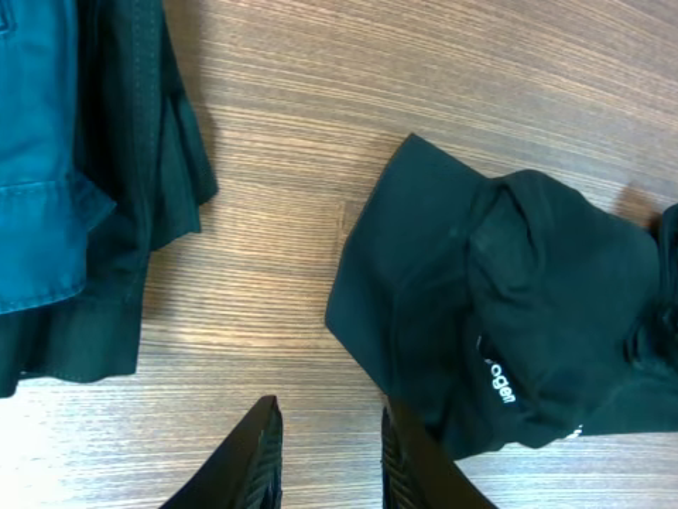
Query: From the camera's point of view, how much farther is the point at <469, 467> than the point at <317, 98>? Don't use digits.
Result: five centimetres
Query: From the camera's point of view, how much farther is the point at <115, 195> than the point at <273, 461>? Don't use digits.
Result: eleven centimetres
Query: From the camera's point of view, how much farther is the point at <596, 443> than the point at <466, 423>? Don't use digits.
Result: six centimetres
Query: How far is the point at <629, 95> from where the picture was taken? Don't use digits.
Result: thirty-six centimetres
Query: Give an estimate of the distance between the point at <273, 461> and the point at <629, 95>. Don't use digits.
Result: forty centimetres
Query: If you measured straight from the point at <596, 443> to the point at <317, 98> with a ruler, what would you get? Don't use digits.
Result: thirty-five centimetres
